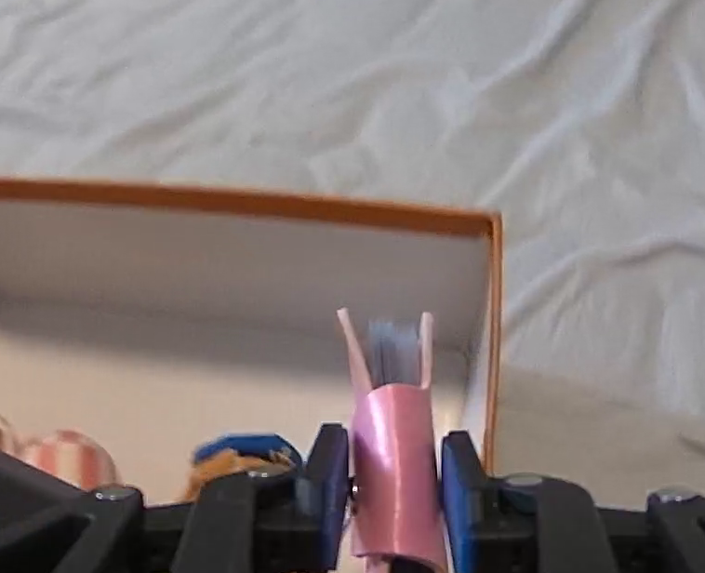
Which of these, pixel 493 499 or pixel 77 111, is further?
pixel 77 111

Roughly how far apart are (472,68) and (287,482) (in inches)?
19.15

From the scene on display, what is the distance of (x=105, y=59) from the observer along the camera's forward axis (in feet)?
1.81

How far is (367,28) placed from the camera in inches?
22.28

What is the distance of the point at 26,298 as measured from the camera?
406 millimetres

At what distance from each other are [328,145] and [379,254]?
189 millimetres

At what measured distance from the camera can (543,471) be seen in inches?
13.52

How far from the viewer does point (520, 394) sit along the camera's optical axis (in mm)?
370

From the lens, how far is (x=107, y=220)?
32.7 cm

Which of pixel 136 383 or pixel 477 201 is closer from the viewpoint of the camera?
pixel 136 383

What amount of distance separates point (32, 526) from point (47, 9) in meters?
0.67

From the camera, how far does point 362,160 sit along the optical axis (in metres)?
0.47

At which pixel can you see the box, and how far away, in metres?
(214, 205), 0.309 metres

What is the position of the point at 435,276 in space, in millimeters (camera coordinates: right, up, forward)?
(39, 5, 325)

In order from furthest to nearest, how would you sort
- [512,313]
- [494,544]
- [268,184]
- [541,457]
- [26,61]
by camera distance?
[26,61], [268,184], [512,313], [541,457], [494,544]

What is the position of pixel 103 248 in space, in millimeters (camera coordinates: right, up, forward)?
(-131, 20, 349)

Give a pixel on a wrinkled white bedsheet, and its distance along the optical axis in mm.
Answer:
(502,9), 585 mm

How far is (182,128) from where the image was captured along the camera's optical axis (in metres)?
0.50

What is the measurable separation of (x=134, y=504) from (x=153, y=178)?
1.353 ft
